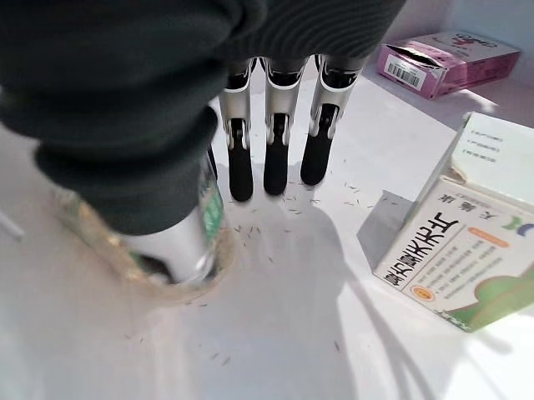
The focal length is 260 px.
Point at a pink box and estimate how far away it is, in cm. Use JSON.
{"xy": [436, 64], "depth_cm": 20.6}
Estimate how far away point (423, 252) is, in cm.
8.4
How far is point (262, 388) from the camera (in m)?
0.088
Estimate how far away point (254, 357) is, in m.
0.094
